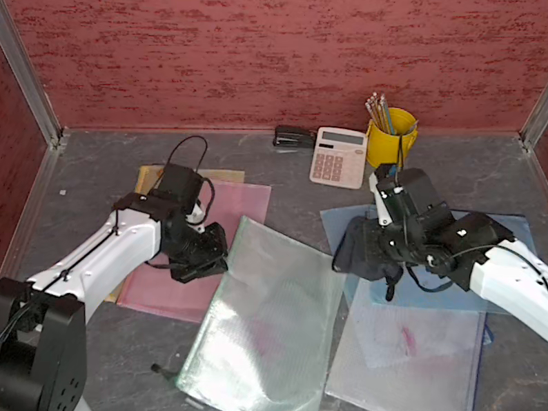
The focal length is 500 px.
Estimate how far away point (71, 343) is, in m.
0.461
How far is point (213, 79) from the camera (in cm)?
113.9
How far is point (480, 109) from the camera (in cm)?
119.9
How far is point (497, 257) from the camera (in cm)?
53.8
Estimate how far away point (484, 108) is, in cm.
119.3
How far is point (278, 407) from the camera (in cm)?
81.9
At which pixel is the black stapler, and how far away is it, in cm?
(286, 138), 120.4 cm
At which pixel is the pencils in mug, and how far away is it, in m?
(377, 107), 1.056 m
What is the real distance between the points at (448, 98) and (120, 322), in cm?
86.8
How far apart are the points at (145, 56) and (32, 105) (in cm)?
30.8
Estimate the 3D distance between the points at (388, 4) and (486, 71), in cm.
29.8
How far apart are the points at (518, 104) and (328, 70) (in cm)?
48.1
